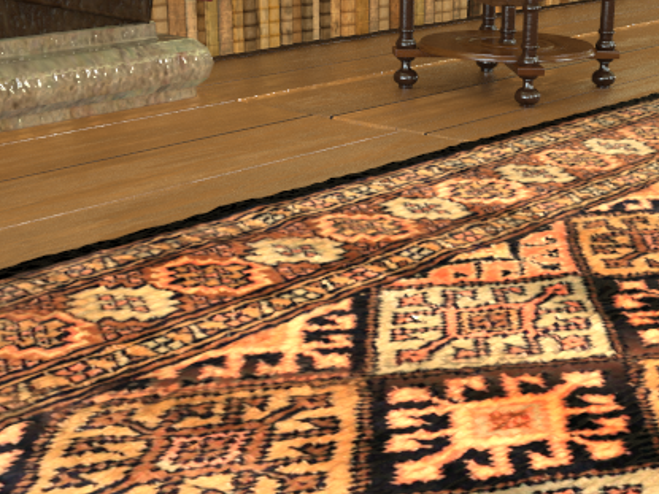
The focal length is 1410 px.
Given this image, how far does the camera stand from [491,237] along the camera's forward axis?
4866mm

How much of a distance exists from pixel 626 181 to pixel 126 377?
2.71 metres

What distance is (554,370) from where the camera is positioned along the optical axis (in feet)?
12.0

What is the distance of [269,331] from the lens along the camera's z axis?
3965mm

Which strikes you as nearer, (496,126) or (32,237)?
(32,237)

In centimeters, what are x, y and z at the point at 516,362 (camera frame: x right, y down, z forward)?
(49, 30, 371)

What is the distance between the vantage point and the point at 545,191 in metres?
5.49

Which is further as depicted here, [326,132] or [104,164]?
[326,132]

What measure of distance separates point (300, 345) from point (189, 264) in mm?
824

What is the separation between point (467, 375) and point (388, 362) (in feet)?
0.73

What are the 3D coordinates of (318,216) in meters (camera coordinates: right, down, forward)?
(-0.04, -0.10, 5.08)

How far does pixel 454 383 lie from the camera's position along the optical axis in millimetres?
3569

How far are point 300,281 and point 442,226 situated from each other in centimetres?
81

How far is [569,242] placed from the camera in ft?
15.8

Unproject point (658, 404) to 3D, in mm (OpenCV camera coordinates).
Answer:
(813, 385, 3421)

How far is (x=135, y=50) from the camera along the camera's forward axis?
1.13m

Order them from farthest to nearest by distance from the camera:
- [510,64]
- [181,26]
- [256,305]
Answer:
[181,26] > [510,64] > [256,305]

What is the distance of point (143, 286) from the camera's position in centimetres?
434

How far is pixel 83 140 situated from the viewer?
6.40 metres

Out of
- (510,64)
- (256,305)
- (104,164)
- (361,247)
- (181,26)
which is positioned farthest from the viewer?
(181,26)

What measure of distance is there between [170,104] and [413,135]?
4.39ft

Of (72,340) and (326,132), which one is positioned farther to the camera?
(326,132)

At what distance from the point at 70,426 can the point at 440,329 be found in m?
1.12
